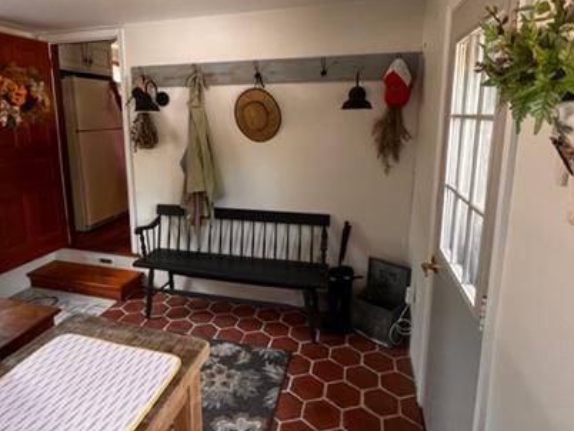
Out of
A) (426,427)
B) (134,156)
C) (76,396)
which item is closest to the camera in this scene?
(76,396)

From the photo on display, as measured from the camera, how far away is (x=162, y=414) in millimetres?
910

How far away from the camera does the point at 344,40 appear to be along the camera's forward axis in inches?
99.4

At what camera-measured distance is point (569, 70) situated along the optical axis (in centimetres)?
52

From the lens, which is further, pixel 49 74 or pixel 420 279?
pixel 49 74

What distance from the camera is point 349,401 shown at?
2183 mm

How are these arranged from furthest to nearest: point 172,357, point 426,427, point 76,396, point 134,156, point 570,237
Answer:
point 134,156, point 426,427, point 172,357, point 76,396, point 570,237

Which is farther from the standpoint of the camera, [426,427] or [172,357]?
[426,427]

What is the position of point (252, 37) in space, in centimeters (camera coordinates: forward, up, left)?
(262, 136, 28)

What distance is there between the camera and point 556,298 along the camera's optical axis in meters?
0.80

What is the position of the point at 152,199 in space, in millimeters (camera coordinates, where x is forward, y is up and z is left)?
(3159, 161, 1238)

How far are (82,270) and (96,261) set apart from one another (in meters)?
0.16

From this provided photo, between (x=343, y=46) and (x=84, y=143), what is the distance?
289 cm

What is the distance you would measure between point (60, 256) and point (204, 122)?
2.13m

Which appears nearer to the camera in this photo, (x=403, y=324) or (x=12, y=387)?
(x=12, y=387)

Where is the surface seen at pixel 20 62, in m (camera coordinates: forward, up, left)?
(2.62, 1.25, 2.18)

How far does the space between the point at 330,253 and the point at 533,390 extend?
2.08 metres

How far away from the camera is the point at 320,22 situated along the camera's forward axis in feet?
8.27

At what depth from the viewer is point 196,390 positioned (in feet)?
3.76

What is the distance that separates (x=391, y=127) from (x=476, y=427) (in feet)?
6.05

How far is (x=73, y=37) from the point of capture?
292 cm

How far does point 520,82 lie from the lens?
59 centimetres

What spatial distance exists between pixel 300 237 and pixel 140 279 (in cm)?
157
